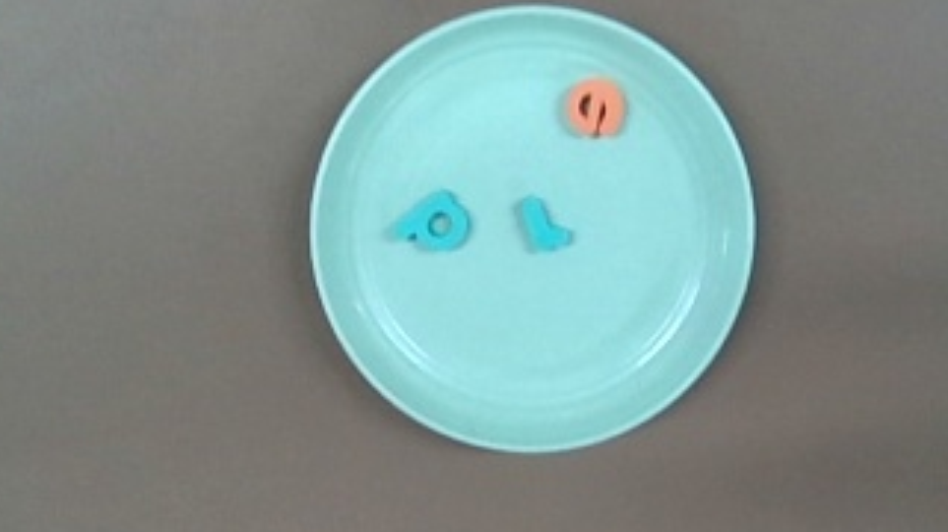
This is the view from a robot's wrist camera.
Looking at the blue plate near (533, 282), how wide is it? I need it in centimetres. 20 cm, roughly.
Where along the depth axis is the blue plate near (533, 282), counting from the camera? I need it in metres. 0.54 m, roughly.
